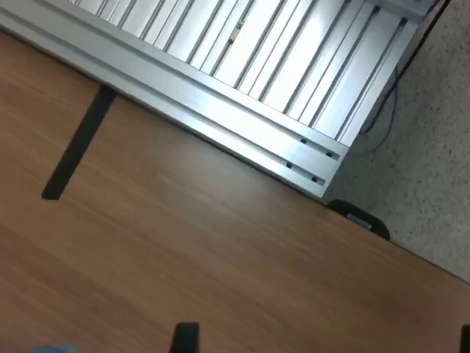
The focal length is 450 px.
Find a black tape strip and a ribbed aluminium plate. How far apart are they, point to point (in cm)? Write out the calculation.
Black tape strip: at (76, 143), depth: about 56.0 cm
Ribbed aluminium plate: at (242, 65), depth: about 49.8 cm
Difference in the image plane: about 22.0 cm
Depth difference = 56.0 - 49.8 = 6.2 cm
Distance = sqrt(difference in the image plane^2 + depth difference^2) = sqrt(22.0^2 + 6.2^2) = 22.9 cm
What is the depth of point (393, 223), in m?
1.226
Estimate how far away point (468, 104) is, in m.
1.223
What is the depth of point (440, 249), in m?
1.200
